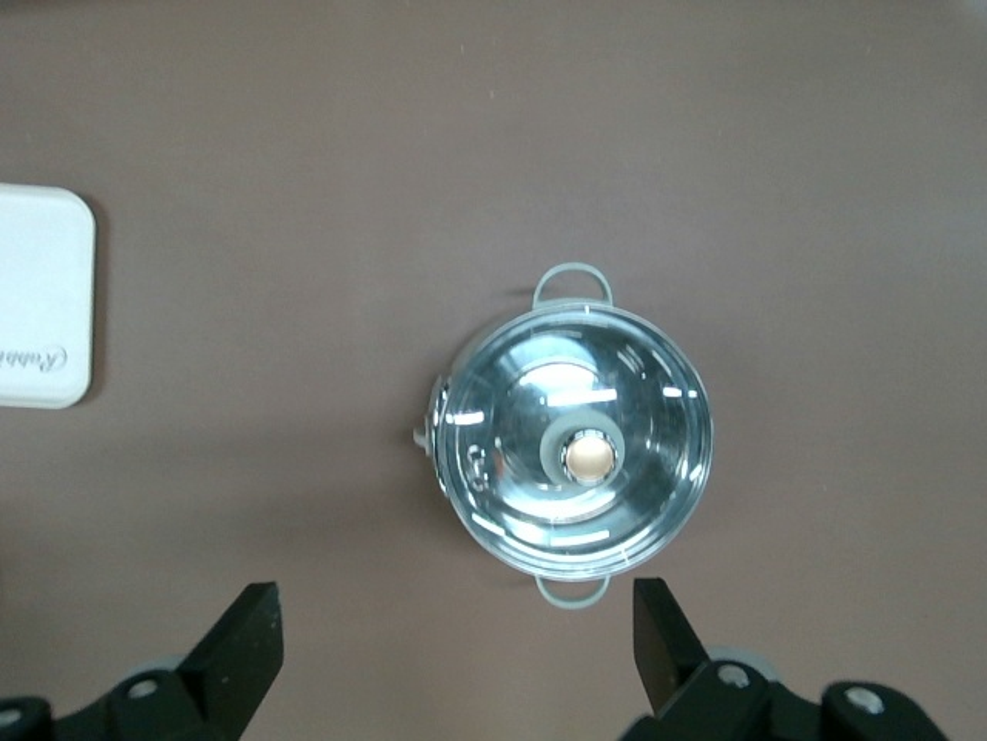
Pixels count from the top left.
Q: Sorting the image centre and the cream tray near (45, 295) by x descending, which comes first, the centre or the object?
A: the centre
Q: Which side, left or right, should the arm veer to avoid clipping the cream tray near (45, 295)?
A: right
